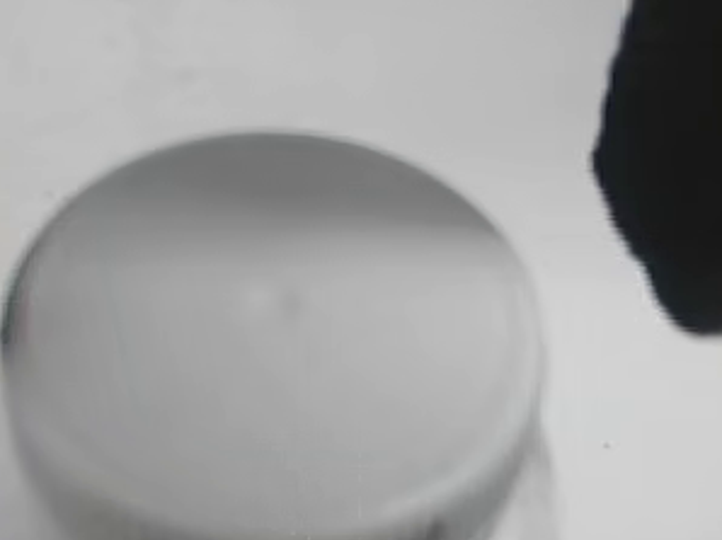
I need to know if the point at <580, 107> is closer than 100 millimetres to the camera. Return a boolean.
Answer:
False
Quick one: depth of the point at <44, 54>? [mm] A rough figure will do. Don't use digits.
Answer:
Two hundred fifty-seven millimetres.
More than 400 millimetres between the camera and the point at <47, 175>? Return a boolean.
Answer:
False
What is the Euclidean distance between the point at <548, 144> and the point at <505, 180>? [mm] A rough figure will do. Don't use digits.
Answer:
Fifteen millimetres.
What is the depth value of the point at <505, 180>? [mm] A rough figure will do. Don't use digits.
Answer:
Two hundred forty-five millimetres.
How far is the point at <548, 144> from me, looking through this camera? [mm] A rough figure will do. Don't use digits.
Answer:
Two hundred fifty-three millimetres.
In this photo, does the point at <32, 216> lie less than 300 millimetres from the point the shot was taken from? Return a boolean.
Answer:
True
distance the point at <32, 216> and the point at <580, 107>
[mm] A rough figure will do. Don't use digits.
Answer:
One hundred seventeen millimetres.
